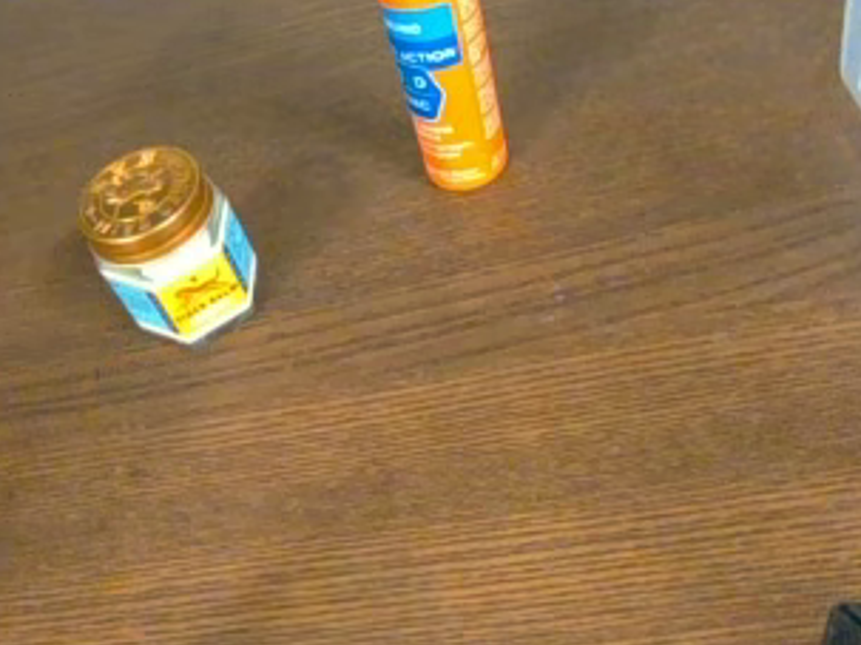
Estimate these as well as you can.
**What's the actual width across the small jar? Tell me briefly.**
Approximately 4.3 cm.

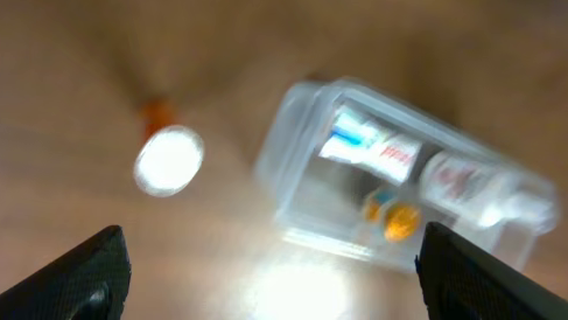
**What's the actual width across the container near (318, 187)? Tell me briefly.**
Approximately 18.9 cm.

